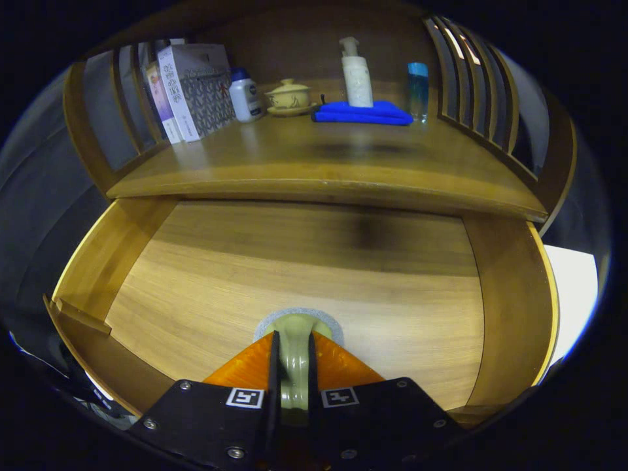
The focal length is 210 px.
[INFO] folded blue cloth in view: 1.
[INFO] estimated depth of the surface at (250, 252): 25 cm.
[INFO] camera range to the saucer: 30 cm.
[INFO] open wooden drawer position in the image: (299, 275)
